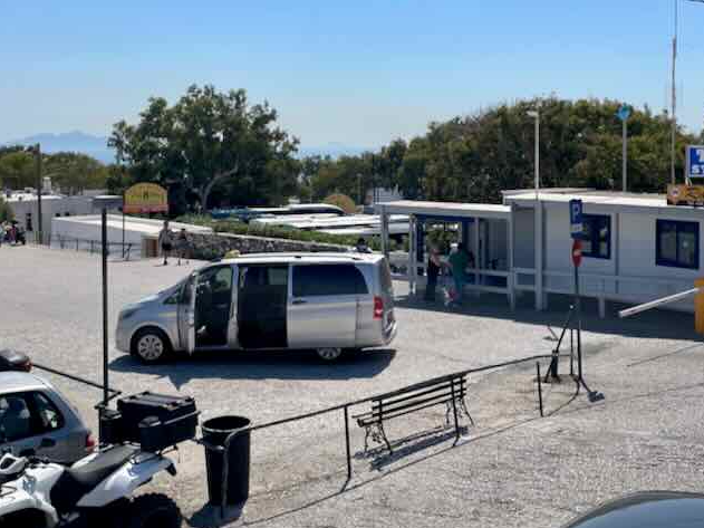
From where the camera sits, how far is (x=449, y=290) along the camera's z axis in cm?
2312

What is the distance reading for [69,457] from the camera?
9.36m

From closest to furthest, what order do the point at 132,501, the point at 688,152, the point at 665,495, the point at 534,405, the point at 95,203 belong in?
the point at 665,495 → the point at 132,501 → the point at 534,405 → the point at 688,152 → the point at 95,203

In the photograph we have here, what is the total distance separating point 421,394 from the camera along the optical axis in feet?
38.3

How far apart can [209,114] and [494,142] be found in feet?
115

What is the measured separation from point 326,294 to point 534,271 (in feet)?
23.6

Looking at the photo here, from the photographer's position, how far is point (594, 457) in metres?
10.3

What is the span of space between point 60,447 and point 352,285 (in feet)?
25.1

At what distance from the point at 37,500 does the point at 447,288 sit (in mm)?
16207

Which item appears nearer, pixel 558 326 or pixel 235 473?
pixel 235 473

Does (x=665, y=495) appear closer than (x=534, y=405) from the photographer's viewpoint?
Yes

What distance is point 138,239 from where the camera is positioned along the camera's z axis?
41.2 m

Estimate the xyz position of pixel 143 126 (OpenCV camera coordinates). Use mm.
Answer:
(-15874, -10475, 77400)

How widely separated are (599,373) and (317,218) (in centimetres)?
3625

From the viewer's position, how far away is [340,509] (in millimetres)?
9243

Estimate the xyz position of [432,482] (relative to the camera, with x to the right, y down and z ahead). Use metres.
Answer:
(0.78, 2.13, 9.82)

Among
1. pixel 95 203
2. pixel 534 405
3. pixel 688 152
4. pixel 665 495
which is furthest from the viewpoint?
pixel 95 203

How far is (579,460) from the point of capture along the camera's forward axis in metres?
10.3

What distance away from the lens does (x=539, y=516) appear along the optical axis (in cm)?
866

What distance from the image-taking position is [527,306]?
74.4 ft

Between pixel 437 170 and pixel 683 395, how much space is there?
1447 inches

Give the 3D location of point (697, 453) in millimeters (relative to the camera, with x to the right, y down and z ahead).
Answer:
(3600, 1977, 10336)

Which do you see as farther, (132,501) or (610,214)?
(610,214)
